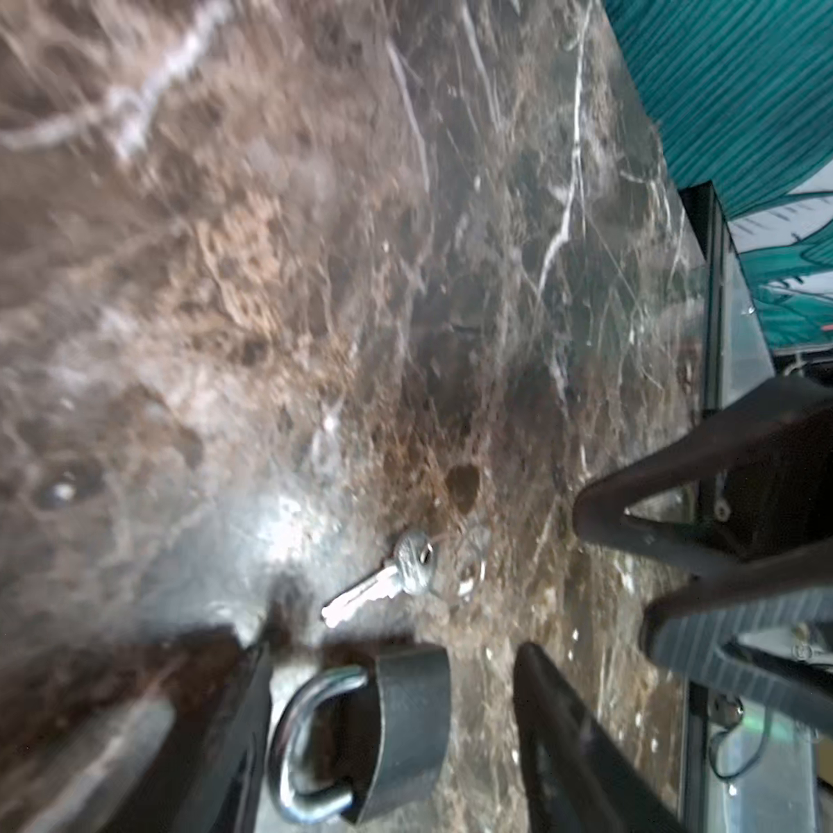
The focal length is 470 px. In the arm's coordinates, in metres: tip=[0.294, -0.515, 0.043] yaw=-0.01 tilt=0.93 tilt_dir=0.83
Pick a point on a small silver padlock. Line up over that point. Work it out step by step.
Small silver padlock: at (400, 720)
Going straight down, the gripper lands at: (322, 646)
Error right in the picture: about 0.014 m
Error up in the picture: about -0.016 m
Picture right, in the arm's axes = (cos(yaw), sin(yaw)) = (cos(-0.01), sin(-0.01)) = (1.000, -0.010)
Picture up, in the arm's axes = (-sin(yaw), cos(yaw)) = (0.010, 1.000)
Move = error right * picture right + error up * picture up = 0.014 * (1.000, -0.010) + (-0.016) * (0.010, 1.000) = (0.014, -0.016) m
Target = tip + move = (0.294, -0.515) + (0.014, -0.016) = (0.308, -0.531) m
Distance to move = sqrt(0.014^2 + (-0.016)^2) = 0.021 m
Lined up to begin with (within 0.02 m)? 0.021 >= 0.02, so no
